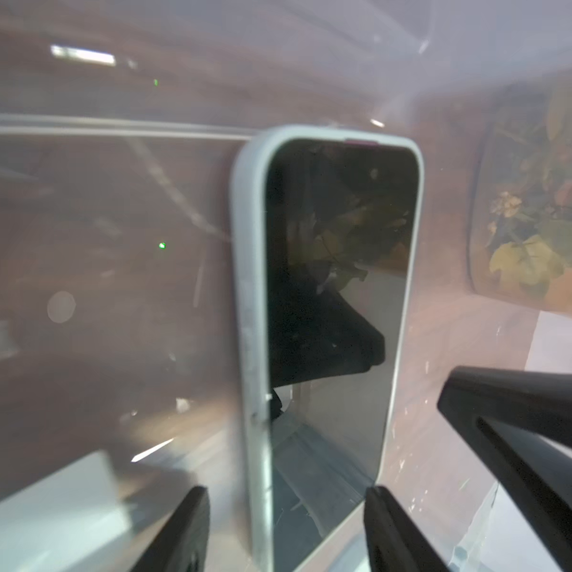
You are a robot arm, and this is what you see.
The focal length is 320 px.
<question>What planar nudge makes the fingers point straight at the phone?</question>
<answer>1.3 cm right, 7.2 cm up</answer>
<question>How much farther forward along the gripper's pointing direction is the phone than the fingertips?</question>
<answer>around 3.7 cm</answer>
